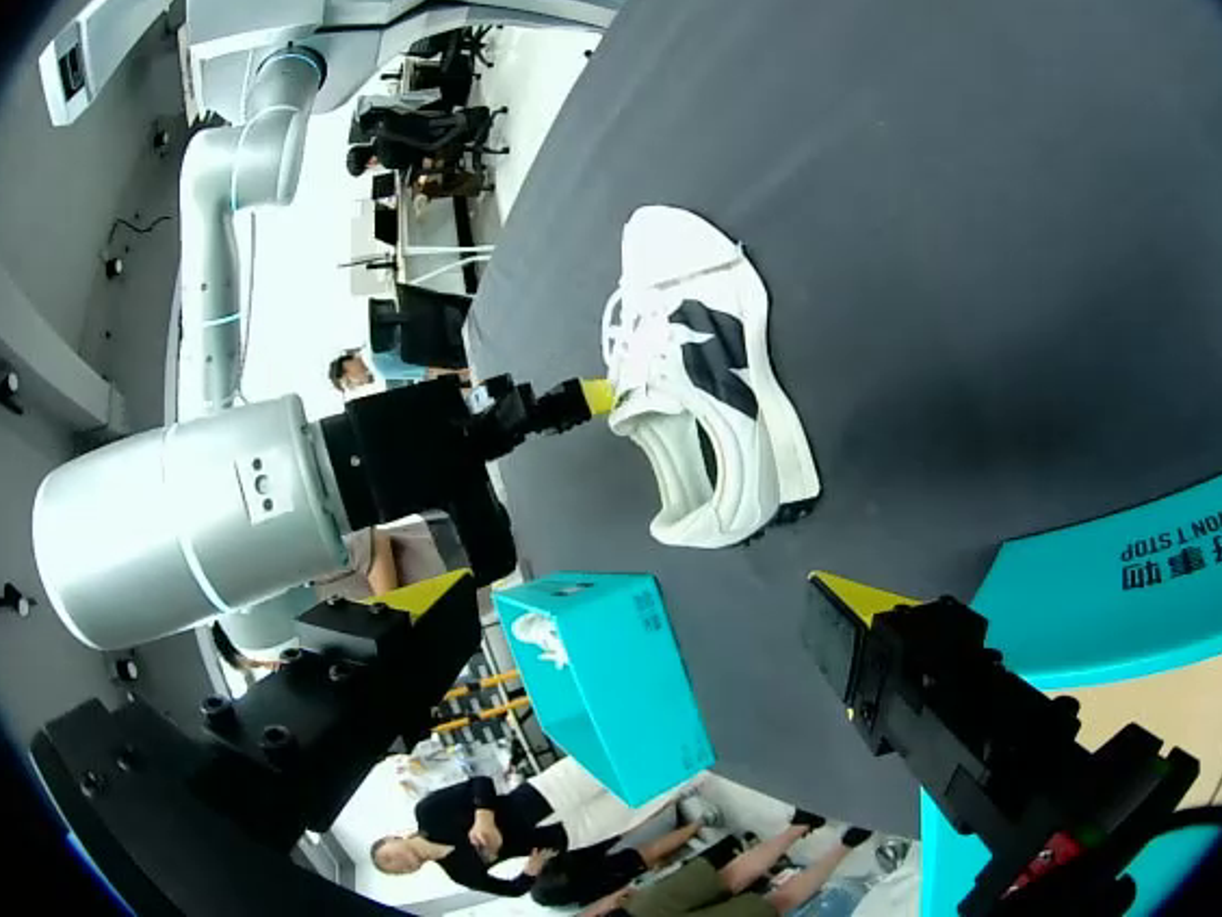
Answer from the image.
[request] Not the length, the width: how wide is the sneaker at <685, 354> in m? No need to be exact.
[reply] 0.12 meters
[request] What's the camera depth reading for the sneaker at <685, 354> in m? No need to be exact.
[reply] 0.32 meters
